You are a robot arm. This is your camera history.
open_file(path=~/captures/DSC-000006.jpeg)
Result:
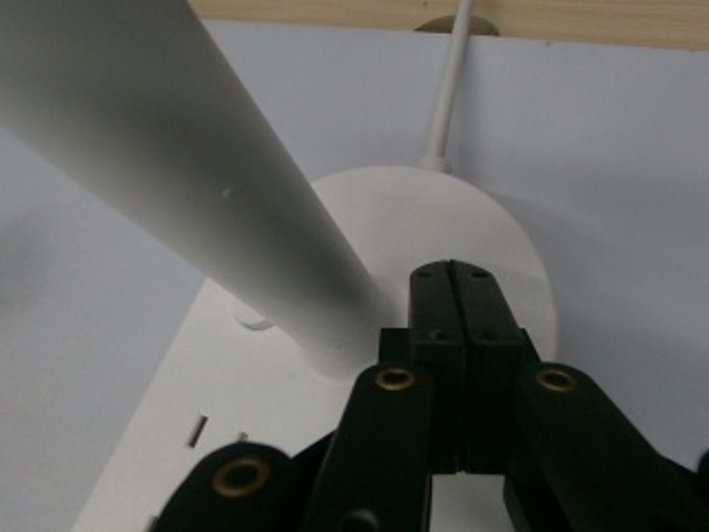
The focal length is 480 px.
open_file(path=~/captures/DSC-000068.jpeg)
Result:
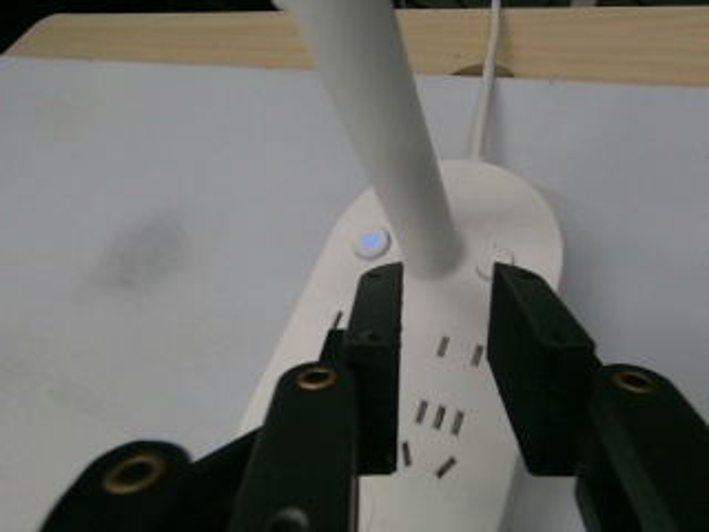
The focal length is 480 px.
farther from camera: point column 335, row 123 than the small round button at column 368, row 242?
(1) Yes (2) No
1
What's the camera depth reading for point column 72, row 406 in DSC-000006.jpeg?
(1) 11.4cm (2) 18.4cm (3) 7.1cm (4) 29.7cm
2
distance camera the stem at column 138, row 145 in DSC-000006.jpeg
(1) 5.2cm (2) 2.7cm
1
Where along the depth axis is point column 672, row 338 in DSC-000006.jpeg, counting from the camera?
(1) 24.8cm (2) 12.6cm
2
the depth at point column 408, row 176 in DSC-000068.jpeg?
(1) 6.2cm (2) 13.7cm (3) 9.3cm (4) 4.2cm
2
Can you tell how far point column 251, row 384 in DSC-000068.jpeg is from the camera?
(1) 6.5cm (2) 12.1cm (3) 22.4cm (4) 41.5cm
3
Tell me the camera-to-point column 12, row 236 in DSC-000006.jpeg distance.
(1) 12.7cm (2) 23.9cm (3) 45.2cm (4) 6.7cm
2
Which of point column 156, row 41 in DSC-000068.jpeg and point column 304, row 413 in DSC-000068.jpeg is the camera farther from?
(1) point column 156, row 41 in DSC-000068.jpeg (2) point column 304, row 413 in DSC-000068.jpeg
1
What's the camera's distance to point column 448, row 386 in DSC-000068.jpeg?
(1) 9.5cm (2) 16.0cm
2
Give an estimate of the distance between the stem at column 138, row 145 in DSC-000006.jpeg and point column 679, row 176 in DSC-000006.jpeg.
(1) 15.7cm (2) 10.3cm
1
